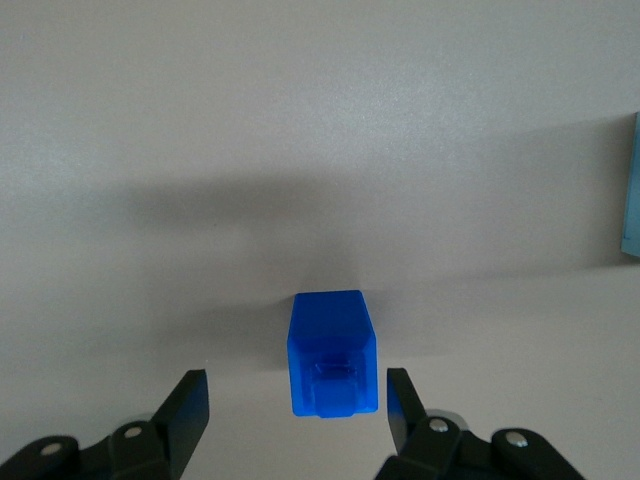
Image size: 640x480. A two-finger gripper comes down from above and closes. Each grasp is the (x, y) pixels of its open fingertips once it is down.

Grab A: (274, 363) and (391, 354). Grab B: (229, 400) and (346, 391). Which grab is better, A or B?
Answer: A

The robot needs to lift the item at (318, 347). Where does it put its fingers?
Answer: [[271, 360], [392, 356]]

